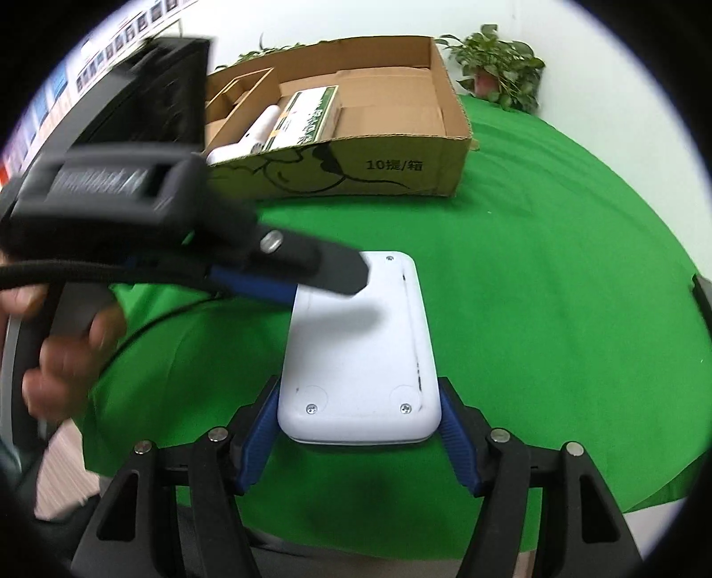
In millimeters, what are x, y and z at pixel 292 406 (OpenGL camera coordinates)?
(-25, -38, -98)

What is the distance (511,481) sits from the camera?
2.04 inches

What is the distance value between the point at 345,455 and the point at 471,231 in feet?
0.580

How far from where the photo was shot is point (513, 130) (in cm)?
40.7

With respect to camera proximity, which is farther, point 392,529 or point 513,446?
point 392,529

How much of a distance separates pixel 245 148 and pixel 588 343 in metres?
0.314

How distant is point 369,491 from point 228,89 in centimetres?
49.0

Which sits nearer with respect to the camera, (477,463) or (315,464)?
(477,463)

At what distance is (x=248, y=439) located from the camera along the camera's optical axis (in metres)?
0.073

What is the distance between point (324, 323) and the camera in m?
0.125

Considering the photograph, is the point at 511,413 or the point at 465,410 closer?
the point at 465,410

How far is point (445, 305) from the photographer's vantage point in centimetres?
15.4

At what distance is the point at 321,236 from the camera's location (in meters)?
0.199

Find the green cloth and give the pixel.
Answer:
(556, 266)

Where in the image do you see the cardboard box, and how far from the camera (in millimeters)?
(400, 164), 176 millimeters

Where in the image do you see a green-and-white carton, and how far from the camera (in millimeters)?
(307,114), 232 millimeters

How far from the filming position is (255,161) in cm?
17.7

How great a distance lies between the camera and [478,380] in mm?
125

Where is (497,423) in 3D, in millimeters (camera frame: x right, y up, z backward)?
(67, -56, -111)

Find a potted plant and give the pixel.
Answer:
(498, 62)

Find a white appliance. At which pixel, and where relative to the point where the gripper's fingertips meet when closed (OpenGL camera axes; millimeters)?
[260, 129], offset (-111, 236, -116)

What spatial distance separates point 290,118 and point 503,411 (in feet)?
1.036
